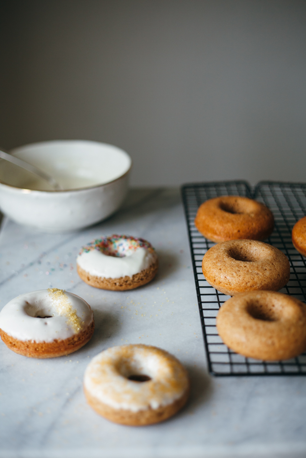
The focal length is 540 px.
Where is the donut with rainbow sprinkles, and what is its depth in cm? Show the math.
Location: (117, 263)
Endpoints: (76, 263), (157, 261)
Apparent size = √((157 − 76)² + (263 − 261)²) = 81 px
Real size ≈ 8.0 cm
Depth = focal length × real size / apparent size = 540 × 8.0 / 81 = 53.3 cm
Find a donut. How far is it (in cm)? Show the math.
Location: (135, 384)
Endpoints: (84, 382), (189, 387)
Apparent size = √((189 − 84)² + (387 − 382)²) = 105 px
Real size ≈ 7.9 cm
Depth = focal length × real size / apparent size = 540 × 7.9 / 105 = 40.6 cm
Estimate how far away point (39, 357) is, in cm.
45.2
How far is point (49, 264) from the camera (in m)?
0.58
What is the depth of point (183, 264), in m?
0.58
